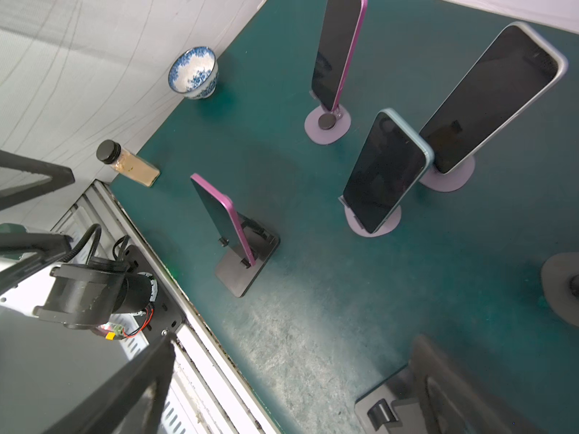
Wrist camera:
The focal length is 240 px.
Operator: Judging from the image, how far is the surface at x=15, y=56 from the surface at x=526, y=55? [inches] No need to be exact. Tell me briefly.
Robot: They're about 28 in apart.
Operator: what's the real distance the surface at x=78, y=111 to the surface at x=63, y=385
[inches] No need to be exact. Tell me briefly.
Robot: My estimate is 19 in.
Operator: The surface at x=490, y=35 — depth? [inches] No need to be exact. Tell me briefly.
Robot: Looks like 17 in.
Operator: What's the spatial distance between the surface at x=292, y=111 and the surface at x=490, y=35? [inches] No need to be exact. Tell me briefly.
Robot: Roughly 15 in.
Operator: Pick the nearer of the surface at x=78, y=111 and the surface at x=15, y=56. Tell me briefly.
Robot: I'd say the surface at x=15, y=56.
Operator: How much more distant from the viewpoint is the surface at x=267, y=88 than the surface at x=526, y=55? [inches] No need to be exact. Tell me briefly.
Robot: Just about 12 in.
Operator: In this picture, how far from the camera is the surface at x=63, y=385? [inches] No need to be exact. Tell me briefly.
Robot: Roughly 18 in from the viewpoint.
